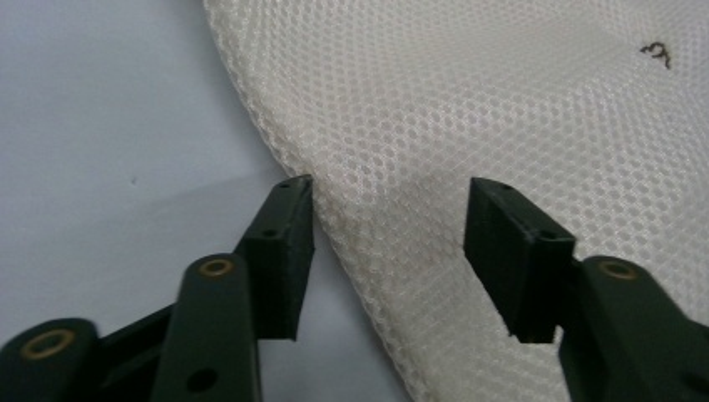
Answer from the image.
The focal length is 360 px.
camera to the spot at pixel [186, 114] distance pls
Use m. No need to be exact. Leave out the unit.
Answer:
0.11
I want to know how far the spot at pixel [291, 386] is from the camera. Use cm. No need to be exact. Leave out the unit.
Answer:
10
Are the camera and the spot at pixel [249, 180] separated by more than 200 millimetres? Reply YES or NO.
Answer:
NO
